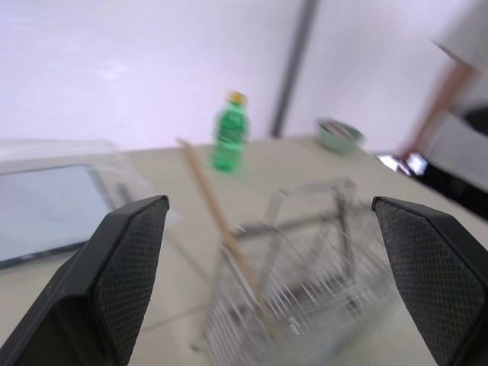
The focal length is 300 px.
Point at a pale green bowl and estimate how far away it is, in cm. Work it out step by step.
Location: (341, 135)
Edges: (318, 130), (360, 145)
Span in pixels = √((360 - 318)² + (145 - 130)²) = 45 px
True span ≈ 12.9 cm
Depth = focal length · true span / span in pixels = 300 · 12.9 / 45 = 86.0 cm
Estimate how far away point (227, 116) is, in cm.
56.4
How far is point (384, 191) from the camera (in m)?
0.725
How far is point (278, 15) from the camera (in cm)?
80.2
